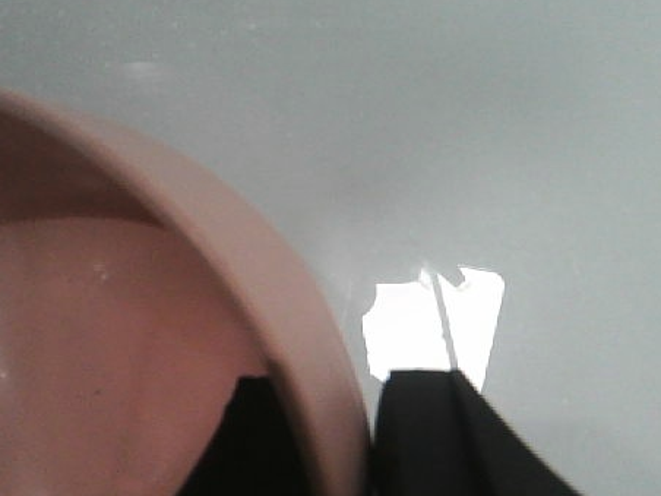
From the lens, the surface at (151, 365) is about 15.6 cm away.
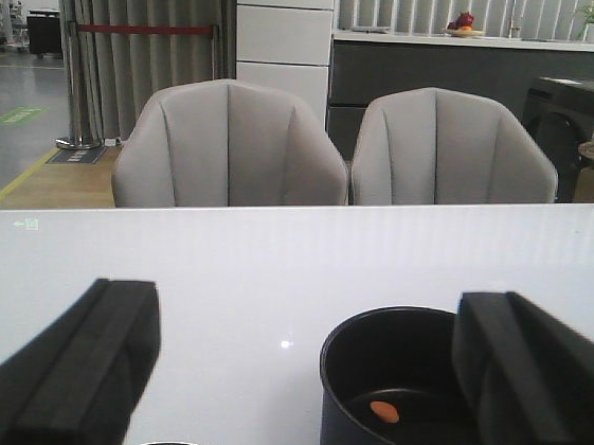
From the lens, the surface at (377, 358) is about 47.3 cm away.
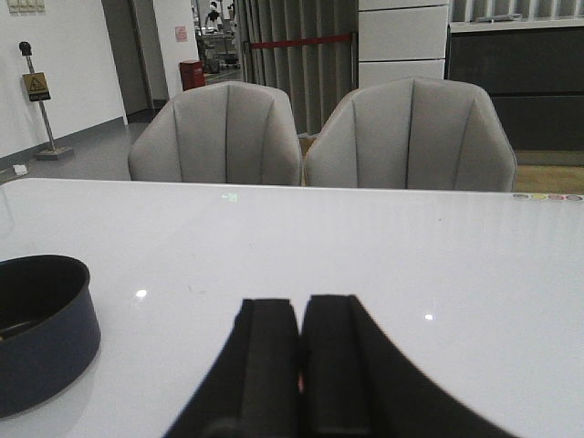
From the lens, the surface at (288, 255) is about 67.1 cm away.
